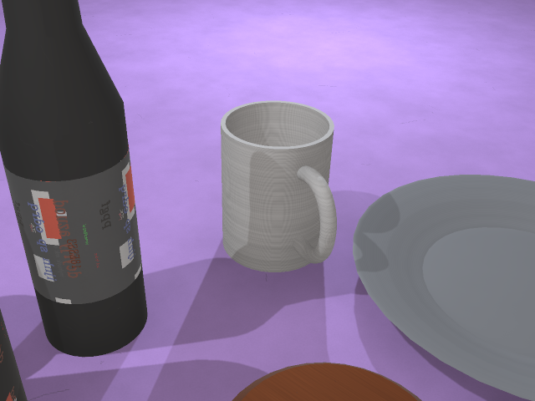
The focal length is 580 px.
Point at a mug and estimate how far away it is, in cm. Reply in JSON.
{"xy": [277, 185], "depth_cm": 35.6}
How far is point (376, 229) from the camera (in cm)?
40.9
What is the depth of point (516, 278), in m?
0.39
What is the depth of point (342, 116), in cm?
61.3
